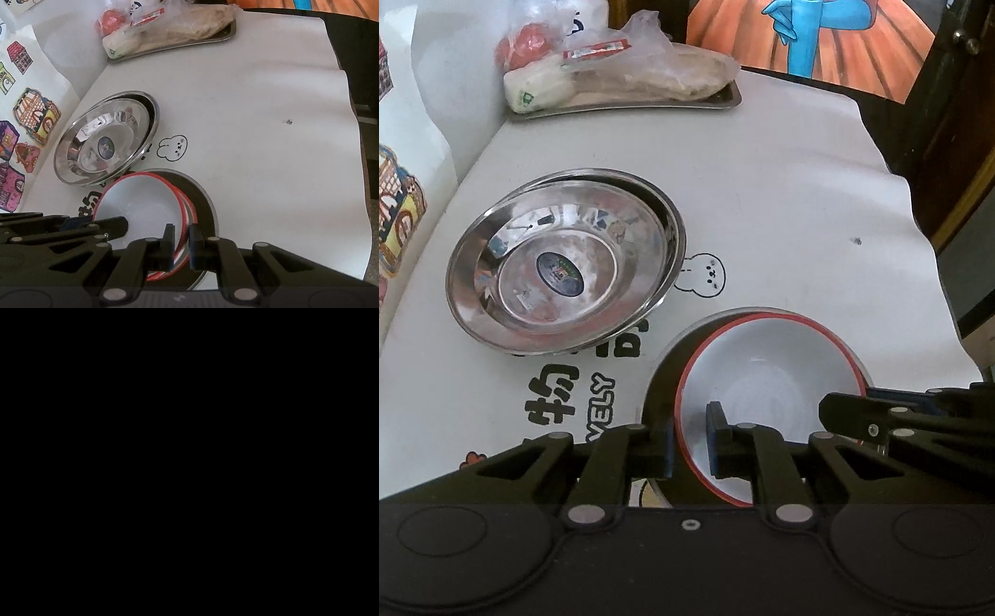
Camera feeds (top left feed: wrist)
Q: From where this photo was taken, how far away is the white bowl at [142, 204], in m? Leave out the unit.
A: 0.177
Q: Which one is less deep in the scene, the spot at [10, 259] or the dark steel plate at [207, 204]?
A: spot at [10, 259]
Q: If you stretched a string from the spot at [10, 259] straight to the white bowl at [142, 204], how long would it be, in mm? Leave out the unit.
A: 116
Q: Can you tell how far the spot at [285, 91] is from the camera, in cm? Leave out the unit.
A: 28.8
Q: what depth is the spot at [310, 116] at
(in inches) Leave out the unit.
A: 10.0
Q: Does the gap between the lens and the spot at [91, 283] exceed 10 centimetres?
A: no
